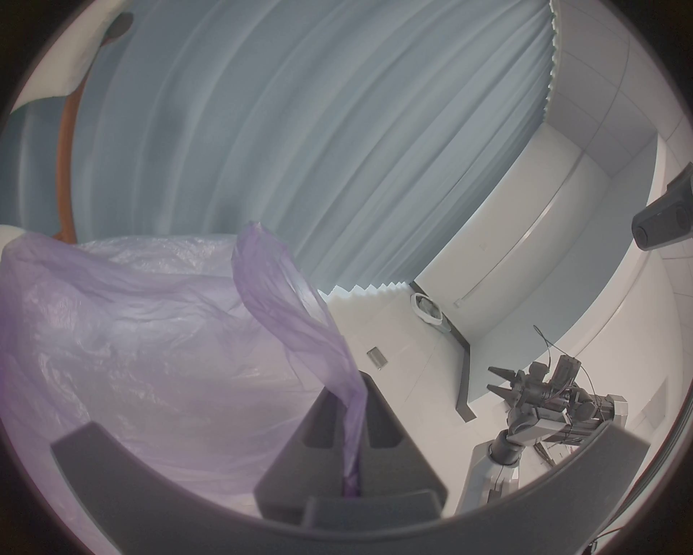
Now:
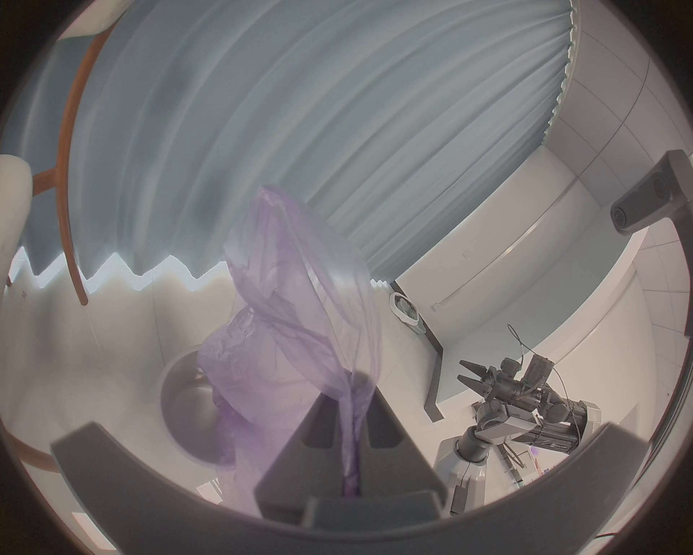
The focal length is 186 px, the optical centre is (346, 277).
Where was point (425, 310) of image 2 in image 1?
[447, 308]
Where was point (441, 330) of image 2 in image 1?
[466, 326]
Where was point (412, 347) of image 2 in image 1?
[439, 347]
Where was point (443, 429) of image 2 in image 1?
[475, 429]
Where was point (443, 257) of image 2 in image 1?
[460, 252]
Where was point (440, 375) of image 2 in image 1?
[469, 373]
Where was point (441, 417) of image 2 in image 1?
[473, 417]
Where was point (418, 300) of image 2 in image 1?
[439, 298]
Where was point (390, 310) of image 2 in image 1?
[413, 312]
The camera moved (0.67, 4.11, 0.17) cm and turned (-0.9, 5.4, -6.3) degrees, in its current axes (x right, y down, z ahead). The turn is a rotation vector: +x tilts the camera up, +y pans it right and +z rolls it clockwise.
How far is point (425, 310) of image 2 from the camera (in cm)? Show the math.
Match in image 1: (447, 308)
Lens distortion: too large to triangulate
Depth by eye ≈ 195.8 cm
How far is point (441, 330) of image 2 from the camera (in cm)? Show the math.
Match in image 1: (466, 326)
Lens distortion: too large to triangulate
Depth by eye ≈ 189.1 cm
